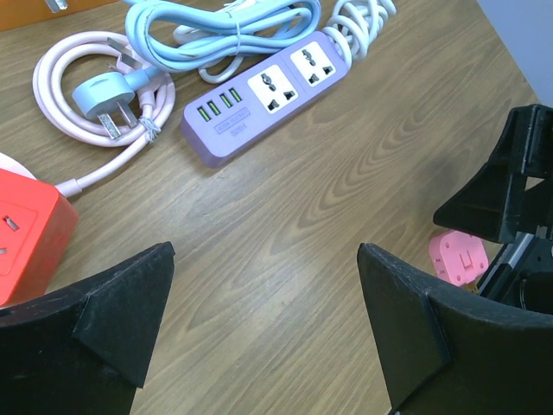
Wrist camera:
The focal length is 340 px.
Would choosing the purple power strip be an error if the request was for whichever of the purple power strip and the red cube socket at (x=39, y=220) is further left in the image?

yes

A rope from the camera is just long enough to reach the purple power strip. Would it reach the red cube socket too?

yes

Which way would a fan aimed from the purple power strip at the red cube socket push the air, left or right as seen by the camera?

left

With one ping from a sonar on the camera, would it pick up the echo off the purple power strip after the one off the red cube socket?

yes

